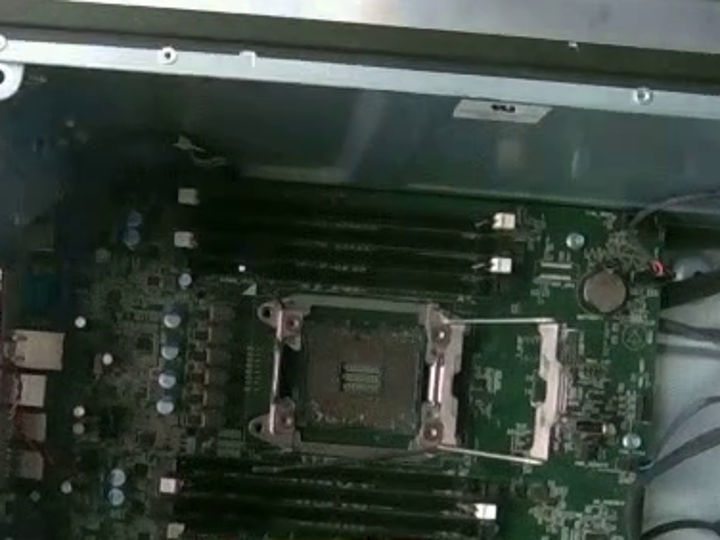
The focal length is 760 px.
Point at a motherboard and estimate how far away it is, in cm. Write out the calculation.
Pixel: (301, 364)
Edges: (25, 453), (642, 461)
Span in the image = sqrt((642 - 25)**2 + (461 - 453)**2) = 617 px
Physical span ~ 30.0 cm
Distance = focal length * physical span / span in the image = 760 * 30.0 / 617 = 37.0 cm
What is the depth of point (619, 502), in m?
0.372
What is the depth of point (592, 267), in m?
0.372
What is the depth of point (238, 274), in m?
0.373
